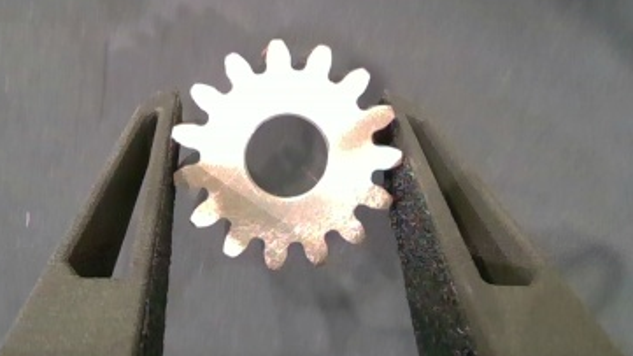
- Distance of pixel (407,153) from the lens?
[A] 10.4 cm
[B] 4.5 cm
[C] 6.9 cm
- A
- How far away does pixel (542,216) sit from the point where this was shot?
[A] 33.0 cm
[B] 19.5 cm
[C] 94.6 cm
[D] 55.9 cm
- B
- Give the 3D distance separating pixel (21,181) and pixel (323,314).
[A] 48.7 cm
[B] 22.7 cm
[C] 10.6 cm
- C
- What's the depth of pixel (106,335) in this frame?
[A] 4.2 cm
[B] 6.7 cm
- B
